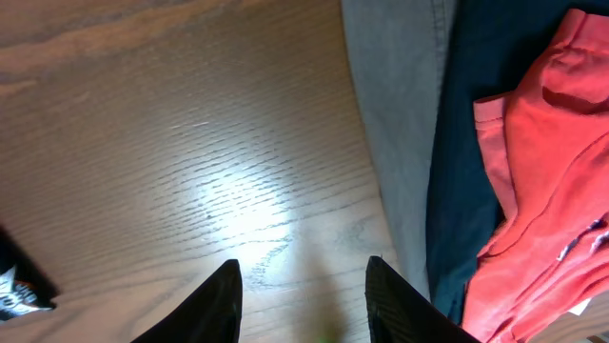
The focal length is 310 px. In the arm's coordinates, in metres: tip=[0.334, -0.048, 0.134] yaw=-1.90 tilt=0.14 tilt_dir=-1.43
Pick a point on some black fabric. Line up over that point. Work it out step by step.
Black fabric: pixel (504, 29)
Spot straight below the gripper: (278, 147)
Offset right in the image ~ 0.131 m
Offset up in the image ~ 0.080 m
Image right, in the arm's axes = (cos(yaw), sin(yaw)) = (cos(-1.90), sin(-1.90)) = (-0.323, -0.946)
Image up, in the arm's axes = (-sin(yaw), cos(yaw)) = (0.946, -0.323)
Move = offset right * image right + offset up * image up = 0.131 * (-0.323, -0.946) + 0.080 * (0.946, -0.323) = (0.033, -0.150) m
Goal = tip + move = (0.334, -0.048) + (0.033, -0.150) = (0.367, -0.198) m
Distance to move = sqrt(0.033**2 + (-0.150)**2) = 0.154 m
Already lined up (within 0.02 m)? 0.154 >= 0.02, so no
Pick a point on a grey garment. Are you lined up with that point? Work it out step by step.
Grey garment: pixel (396, 29)
Spot straight below the gripper: (278, 147)
Offset right in the image ~ 0.076 m
Offset up in the image ~ 0.080 m
Image right, in the arm's axes = (cos(yaw), sin(yaw)) = (cos(-1.90), sin(-1.90)) = (-0.323, -0.946)
Image up, in the arm's axes = (-sin(yaw), cos(yaw)) = (0.946, -0.323)
Move = offset right * image right + offset up * image up = 0.076 * (-0.323, -0.946) + 0.080 * (0.946, -0.323) = (0.051, -0.098) m
Goal = tip + move = (0.334, -0.048) + (0.051, -0.098) = (0.385, -0.146) m
Distance to move = sqrt(0.051**2 + (-0.098)**2) = 0.110 m
Lined up (within 0.02 m)? 0.110 >= 0.02, so no
